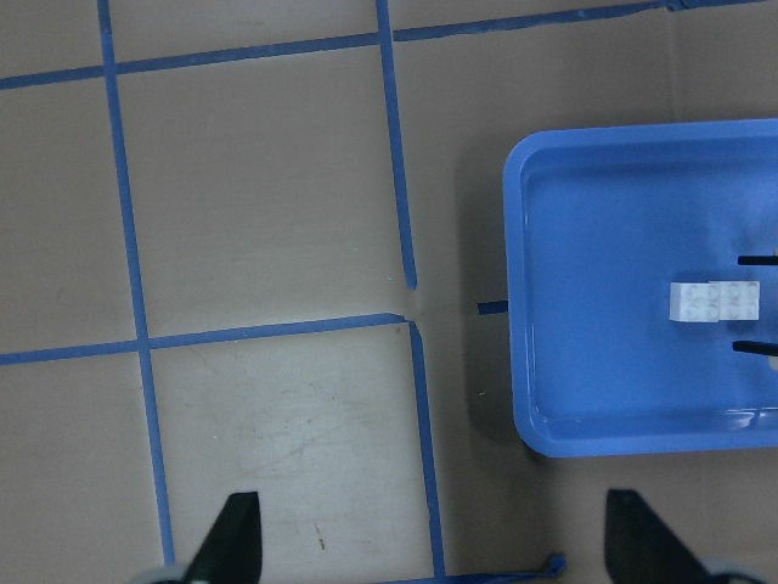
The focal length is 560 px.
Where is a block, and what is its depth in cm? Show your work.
Pixel: (693, 301)
Endpoints: (694, 282), (694, 321)
Apparent size = 321 - 282 = 39 px
True size ≈ 3.2 cm
Depth = focal length * true size / apparent size = 560 * 3.2 / 39 = 45.9 cm
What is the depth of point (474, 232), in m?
0.489
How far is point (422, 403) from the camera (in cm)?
49.7
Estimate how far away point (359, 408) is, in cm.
49.9
